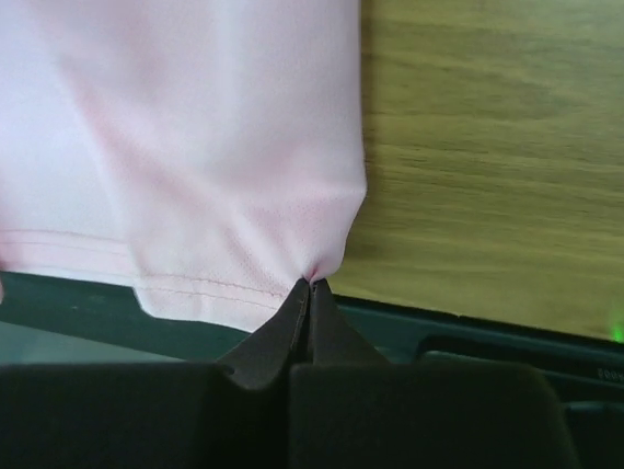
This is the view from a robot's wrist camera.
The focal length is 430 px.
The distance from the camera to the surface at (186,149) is 0.13 m.
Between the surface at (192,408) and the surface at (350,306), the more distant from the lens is the surface at (350,306).
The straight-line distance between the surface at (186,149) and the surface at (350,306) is 0.11 m.
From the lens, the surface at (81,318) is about 0.29 m away.
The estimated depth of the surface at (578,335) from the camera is 0.18 m.
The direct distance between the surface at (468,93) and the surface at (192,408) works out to 0.10 m.
